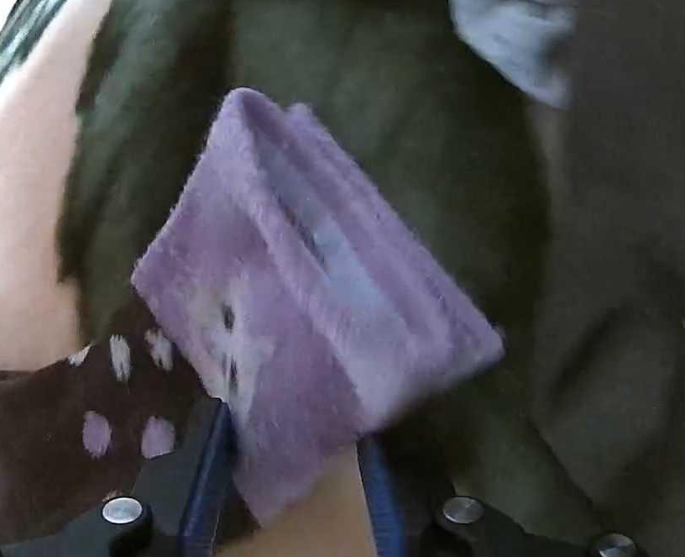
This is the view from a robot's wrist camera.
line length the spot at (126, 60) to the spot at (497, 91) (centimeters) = 13.9
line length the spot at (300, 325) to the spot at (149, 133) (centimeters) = 10.7
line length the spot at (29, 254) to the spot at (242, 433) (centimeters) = 14.3
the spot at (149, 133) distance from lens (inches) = 6.5
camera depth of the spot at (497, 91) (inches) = 4.9
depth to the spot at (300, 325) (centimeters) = 9.9
